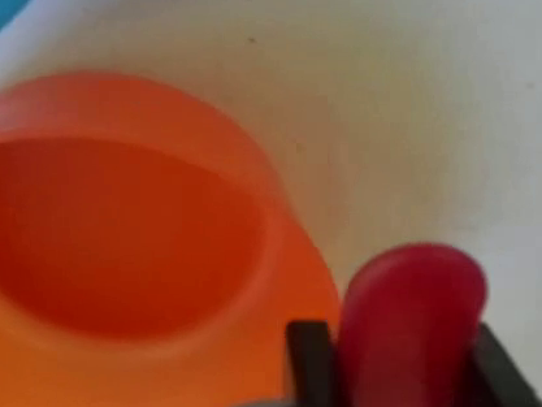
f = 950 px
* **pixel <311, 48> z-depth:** 22.8 cm
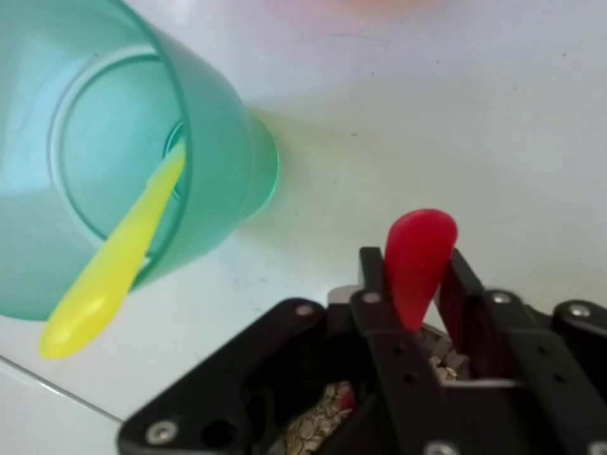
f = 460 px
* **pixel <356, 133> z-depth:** 23.7 cm
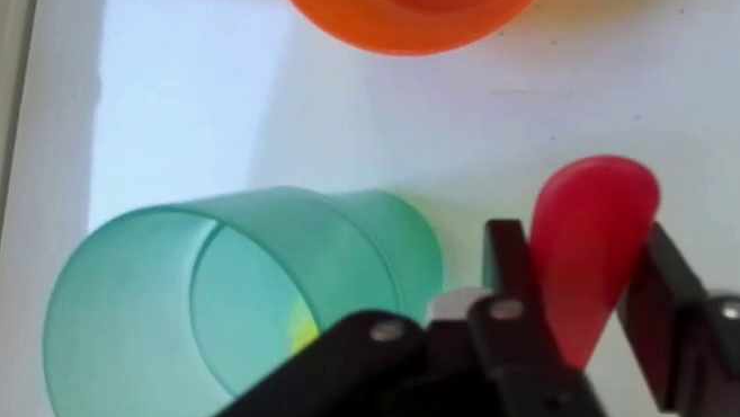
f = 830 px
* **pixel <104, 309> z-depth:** 24.1 cm
